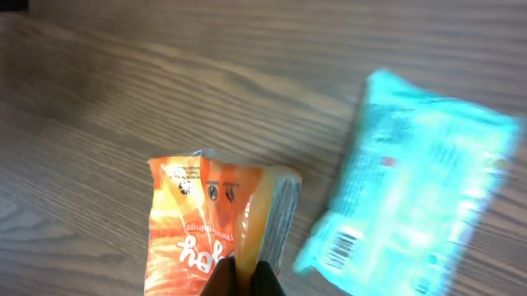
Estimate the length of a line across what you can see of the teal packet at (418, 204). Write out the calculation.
Physical size ≈ 8.5 cm
Edge pixels: (341, 173), (475, 227)
Size in pixels = √((475 - 341)² + (227 - 173)²) = 144 px
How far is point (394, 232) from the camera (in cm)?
16.8
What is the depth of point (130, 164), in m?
0.24
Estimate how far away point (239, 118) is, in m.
0.21
